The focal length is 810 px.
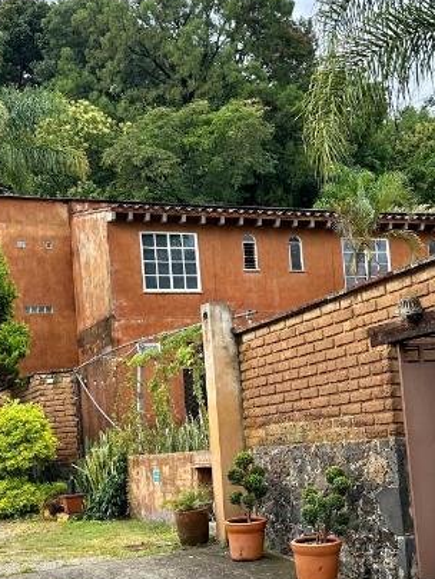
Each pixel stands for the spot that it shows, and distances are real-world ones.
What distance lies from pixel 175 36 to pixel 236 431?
98.6 feet

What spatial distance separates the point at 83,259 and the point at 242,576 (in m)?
13.8

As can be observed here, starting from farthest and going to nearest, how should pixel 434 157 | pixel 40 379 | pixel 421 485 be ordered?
pixel 434 157 > pixel 40 379 > pixel 421 485

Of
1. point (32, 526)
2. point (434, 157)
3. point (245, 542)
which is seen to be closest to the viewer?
point (245, 542)

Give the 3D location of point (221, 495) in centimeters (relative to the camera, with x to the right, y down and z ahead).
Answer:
(5, 267, 1023)

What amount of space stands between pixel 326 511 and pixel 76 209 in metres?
15.9

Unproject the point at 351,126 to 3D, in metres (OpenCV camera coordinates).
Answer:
(1.63, -1.95, 9.87)

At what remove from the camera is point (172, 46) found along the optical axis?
35878 mm

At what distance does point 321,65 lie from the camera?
995 centimetres

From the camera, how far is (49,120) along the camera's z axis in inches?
1008

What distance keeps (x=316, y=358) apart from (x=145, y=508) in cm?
576

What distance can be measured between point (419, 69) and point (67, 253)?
1359 cm

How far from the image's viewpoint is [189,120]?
31406mm

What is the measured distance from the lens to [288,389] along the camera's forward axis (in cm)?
931

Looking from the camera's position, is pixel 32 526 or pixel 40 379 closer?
pixel 32 526

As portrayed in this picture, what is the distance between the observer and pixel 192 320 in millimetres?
20051

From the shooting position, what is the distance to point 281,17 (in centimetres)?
3804

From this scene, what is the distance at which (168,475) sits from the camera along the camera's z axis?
12.2 metres

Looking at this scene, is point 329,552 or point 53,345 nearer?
point 329,552

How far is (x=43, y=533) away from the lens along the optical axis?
1300cm

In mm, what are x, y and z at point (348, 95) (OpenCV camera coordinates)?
(1566, -2287, 9727)

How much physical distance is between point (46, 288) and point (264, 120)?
13065 mm

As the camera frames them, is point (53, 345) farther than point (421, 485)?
Yes
